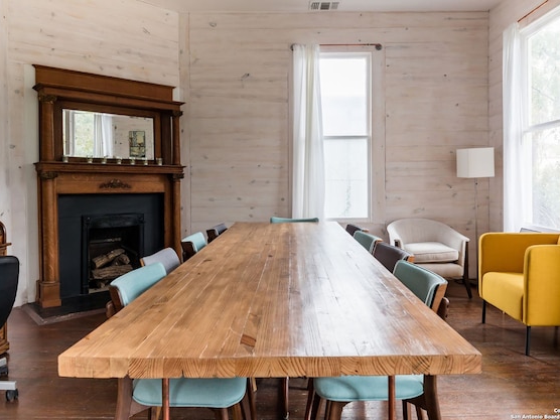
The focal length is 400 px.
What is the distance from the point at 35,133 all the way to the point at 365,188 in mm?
3802

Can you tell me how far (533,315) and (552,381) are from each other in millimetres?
478

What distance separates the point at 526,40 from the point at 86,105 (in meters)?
4.74

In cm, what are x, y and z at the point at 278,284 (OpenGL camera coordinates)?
(-1, -28, -151)

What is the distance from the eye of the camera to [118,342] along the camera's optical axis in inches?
37.7

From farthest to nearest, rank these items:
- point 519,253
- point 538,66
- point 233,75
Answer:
1. point 233,75
2. point 538,66
3. point 519,253

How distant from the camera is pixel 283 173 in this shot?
5154 mm

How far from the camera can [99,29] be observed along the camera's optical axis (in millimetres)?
4418

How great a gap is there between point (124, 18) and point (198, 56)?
931mm

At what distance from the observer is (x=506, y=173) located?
455 cm

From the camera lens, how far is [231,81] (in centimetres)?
508

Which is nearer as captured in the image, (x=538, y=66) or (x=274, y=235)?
(x=274, y=235)

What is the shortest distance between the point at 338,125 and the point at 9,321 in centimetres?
414

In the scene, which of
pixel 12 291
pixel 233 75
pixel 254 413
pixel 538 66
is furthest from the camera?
pixel 233 75

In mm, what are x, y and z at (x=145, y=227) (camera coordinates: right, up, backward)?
(-1600, -204, -4753)

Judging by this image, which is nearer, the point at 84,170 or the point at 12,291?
the point at 12,291

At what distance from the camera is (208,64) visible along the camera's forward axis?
5047 mm

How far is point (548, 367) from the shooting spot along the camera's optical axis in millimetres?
2633

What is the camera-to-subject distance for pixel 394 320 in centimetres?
111

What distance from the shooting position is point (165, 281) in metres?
1.56

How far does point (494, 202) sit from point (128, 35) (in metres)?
4.80

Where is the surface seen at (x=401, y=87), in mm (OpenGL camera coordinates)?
(1527, 1548, -5095)

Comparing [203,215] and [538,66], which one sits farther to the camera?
[203,215]
